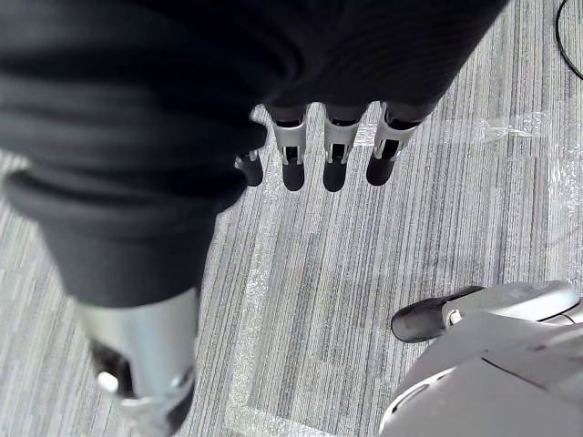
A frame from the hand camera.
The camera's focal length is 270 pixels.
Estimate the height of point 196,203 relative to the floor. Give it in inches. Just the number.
21.4
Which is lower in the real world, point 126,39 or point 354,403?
point 354,403
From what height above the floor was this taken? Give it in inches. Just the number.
23.3
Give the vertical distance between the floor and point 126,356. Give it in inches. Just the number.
21.1
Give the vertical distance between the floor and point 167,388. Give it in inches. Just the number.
20.7
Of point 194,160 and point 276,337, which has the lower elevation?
point 276,337
